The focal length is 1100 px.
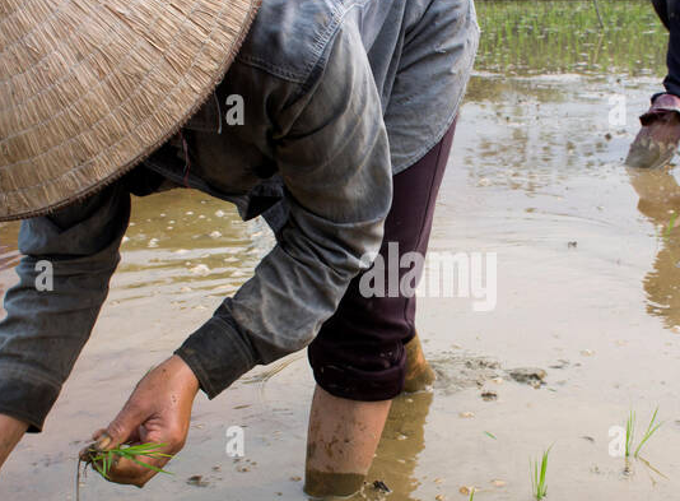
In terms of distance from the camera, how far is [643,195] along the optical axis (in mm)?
4715

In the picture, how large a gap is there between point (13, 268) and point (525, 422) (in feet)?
7.07

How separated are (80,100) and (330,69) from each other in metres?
0.31

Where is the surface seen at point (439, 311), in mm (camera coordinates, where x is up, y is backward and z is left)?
(-191, -3390, -313)

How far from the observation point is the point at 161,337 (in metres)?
3.22

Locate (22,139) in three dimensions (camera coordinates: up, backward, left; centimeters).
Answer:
(12, -127, 35)

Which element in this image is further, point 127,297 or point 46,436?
point 127,297

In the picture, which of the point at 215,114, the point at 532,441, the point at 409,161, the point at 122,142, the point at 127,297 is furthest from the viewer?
the point at 127,297

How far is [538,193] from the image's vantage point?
15.7ft

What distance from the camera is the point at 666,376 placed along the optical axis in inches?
111

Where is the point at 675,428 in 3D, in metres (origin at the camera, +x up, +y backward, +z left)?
(-0.42, -2.53, -0.80)

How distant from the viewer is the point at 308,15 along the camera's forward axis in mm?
1378

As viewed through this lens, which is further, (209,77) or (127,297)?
(127,297)

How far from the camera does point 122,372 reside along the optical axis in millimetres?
2975

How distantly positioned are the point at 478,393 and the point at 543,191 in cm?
217

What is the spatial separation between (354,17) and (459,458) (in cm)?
128

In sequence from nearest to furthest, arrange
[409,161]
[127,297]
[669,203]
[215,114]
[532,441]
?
[215,114], [409,161], [532,441], [127,297], [669,203]

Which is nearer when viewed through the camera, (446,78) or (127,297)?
(446,78)

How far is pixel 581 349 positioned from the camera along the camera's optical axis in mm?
3040

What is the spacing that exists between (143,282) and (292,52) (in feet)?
8.24

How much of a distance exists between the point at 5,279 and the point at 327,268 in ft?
8.42

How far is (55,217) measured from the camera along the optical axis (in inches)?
62.7

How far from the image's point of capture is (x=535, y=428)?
8.46 ft
